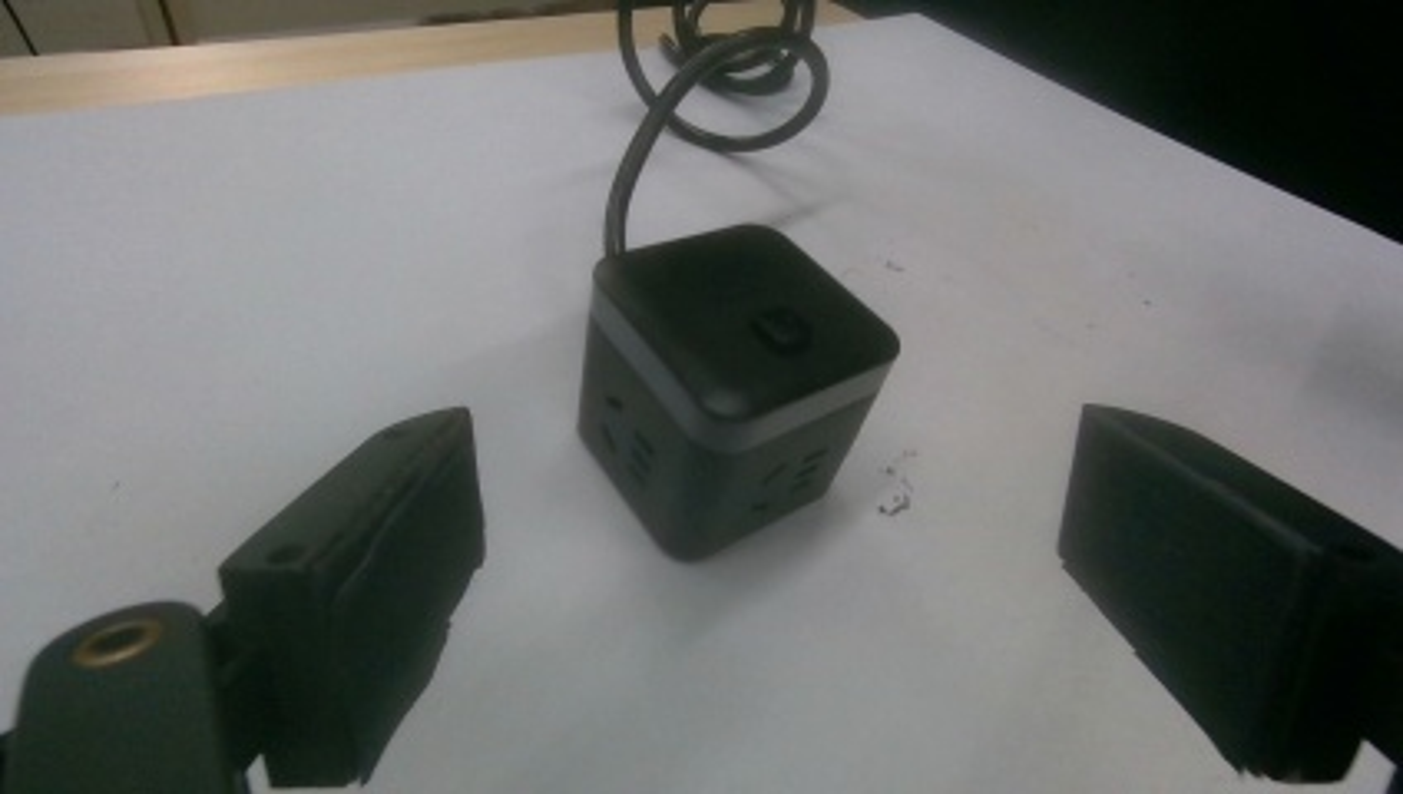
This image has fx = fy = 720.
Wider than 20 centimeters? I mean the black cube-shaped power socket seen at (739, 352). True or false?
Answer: false
